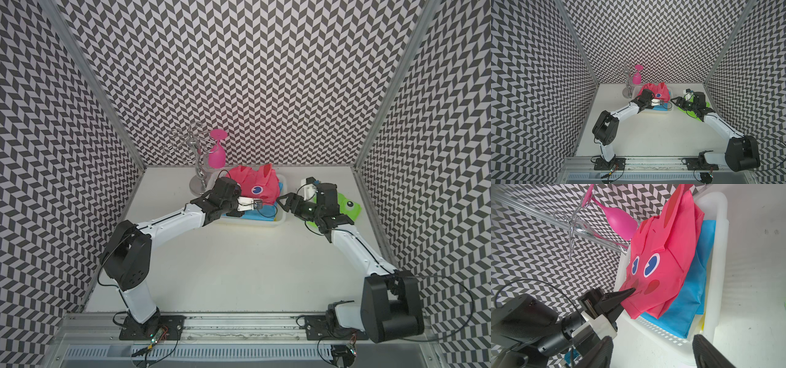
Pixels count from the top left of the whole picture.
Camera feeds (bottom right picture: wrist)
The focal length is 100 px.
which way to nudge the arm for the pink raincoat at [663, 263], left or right Hmm, right.
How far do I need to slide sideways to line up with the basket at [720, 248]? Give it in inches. It comes to 4.1 in right.
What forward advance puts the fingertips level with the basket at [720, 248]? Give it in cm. Around 8.6 cm to go.
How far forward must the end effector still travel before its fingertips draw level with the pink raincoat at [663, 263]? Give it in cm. 10.1 cm from the fingertips.
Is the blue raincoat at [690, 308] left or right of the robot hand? The answer is right.
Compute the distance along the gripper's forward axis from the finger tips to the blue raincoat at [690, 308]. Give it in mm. 81 mm ahead.
